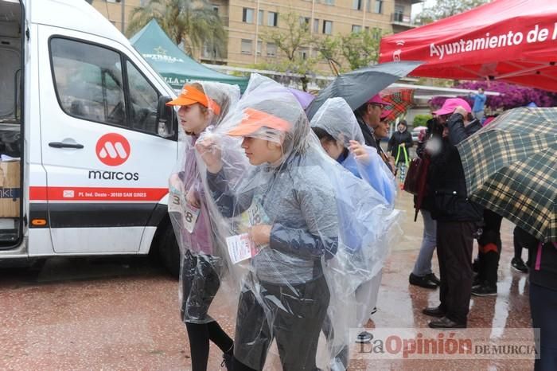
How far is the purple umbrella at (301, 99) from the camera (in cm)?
393.0
